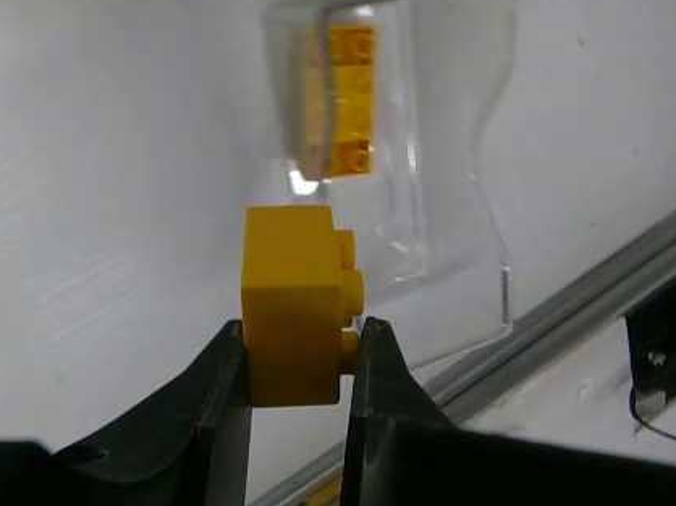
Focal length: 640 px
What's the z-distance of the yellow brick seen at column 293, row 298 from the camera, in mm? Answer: 124 mm
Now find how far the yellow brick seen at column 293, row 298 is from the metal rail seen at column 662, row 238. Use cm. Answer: 38.7 cm
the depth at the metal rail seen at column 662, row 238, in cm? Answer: 42.5 cm
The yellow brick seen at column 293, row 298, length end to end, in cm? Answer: 4.4 cm
